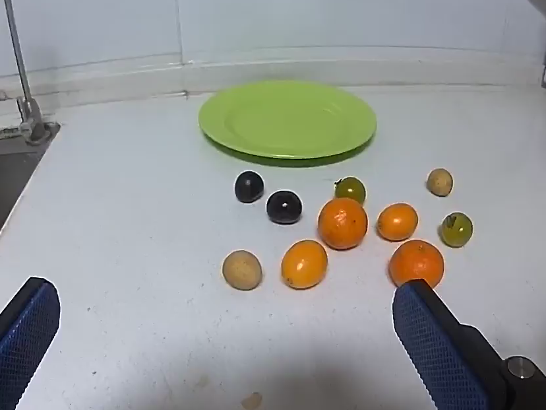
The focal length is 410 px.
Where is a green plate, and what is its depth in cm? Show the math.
Position in the image: (258, 119)
Endpoints: (199, 120), (375, 120)
Apparent size = 375 - 199 = 176 px
Real size: about 21.6 cm
Distance from the camera = focal length * real size / apparent size = 410 * 21.6 / 176 = 50.3 cm
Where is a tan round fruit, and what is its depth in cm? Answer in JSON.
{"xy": [243, 273], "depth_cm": 27.5}
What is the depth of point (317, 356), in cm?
23.2
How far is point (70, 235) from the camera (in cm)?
34.2
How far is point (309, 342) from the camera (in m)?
0.241
